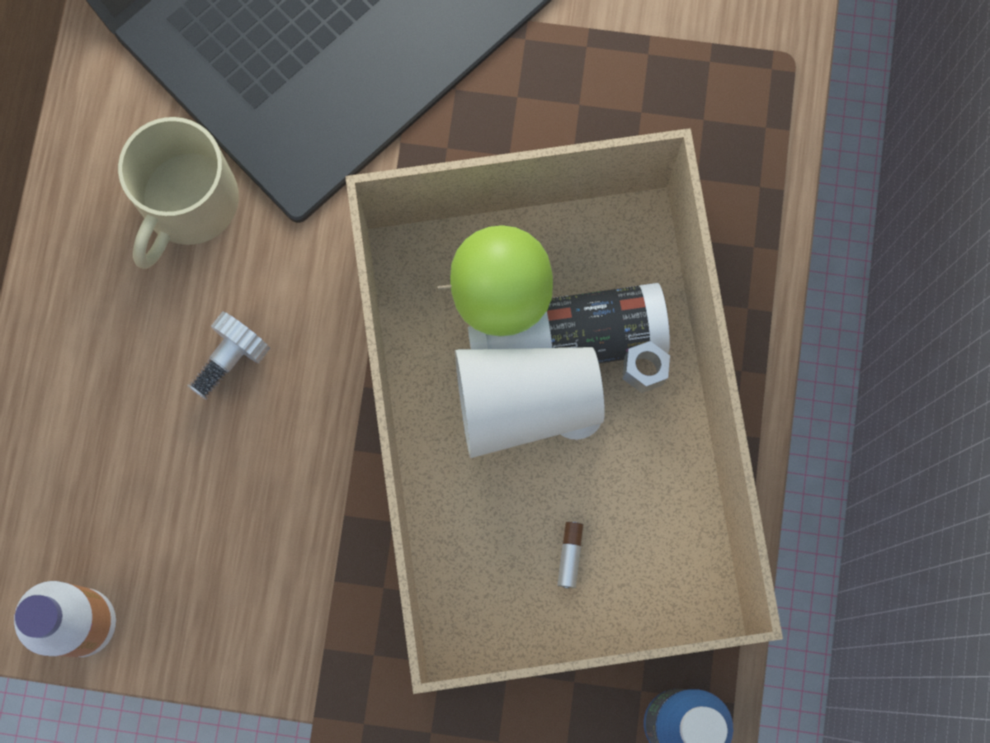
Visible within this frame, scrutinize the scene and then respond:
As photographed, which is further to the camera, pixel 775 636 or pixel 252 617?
pixel 252 617

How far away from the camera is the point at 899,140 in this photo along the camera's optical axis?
6.675 ft

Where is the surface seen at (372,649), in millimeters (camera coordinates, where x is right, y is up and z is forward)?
(-95, -215, 1165)

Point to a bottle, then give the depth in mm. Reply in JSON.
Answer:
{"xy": [64, 620], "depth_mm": 1074}

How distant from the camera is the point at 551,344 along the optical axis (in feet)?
3.79

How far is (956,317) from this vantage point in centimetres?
162.1

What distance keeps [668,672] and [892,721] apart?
1.934ft

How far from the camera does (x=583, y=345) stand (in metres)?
1.16

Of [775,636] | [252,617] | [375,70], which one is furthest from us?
[375,70]

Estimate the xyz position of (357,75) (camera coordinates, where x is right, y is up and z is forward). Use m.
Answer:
(-0.114, 0.246, 1.251)

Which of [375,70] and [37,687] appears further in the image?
[37,687]

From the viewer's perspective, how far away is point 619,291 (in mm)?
1173

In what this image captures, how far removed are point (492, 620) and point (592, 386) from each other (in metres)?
0.21

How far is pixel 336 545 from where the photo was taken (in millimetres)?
1184

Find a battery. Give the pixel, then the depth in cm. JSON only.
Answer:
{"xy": [570, 555], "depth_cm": 116.2}

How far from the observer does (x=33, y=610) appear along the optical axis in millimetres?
1058

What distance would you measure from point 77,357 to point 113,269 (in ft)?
0.26

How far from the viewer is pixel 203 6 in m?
1.26

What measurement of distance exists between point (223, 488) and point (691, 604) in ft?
1.25
